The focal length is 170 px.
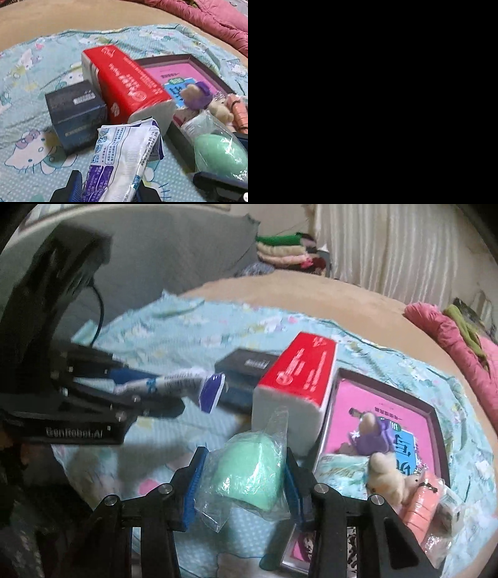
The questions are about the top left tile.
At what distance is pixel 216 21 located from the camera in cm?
73.4

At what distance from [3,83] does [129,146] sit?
1.242 feet

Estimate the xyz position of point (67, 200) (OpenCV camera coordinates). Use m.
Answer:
(-0.029, 0.052, 0.072)

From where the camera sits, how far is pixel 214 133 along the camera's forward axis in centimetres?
13.7

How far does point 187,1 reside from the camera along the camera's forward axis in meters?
0.91

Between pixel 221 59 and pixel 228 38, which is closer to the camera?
pixel 221 59

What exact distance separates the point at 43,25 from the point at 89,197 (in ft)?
2.33

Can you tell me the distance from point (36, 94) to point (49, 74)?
7.0 centimetres

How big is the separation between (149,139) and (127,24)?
24.70 inches

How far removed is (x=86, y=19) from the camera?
0.64 metres

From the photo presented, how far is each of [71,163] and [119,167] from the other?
0.498 ft

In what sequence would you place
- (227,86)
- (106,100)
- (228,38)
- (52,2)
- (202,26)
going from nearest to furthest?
(106,100), (227,86), (228,38), (202,26), (52,2)

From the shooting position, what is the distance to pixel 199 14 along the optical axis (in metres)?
0.76

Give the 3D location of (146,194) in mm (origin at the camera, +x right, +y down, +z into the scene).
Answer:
(14, 52, 83)

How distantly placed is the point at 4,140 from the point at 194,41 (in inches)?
26.49

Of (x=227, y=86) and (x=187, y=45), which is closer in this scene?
(x=227, y=86)

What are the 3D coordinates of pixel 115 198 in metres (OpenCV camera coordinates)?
(-0.004, 0.051, 0.077)

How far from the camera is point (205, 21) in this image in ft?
2.42

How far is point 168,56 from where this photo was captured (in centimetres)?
40.6

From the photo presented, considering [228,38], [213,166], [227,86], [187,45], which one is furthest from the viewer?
[228,38]

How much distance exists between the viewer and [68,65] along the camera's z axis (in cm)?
39.3

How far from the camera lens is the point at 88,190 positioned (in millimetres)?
87

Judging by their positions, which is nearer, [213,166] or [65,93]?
[213,166]
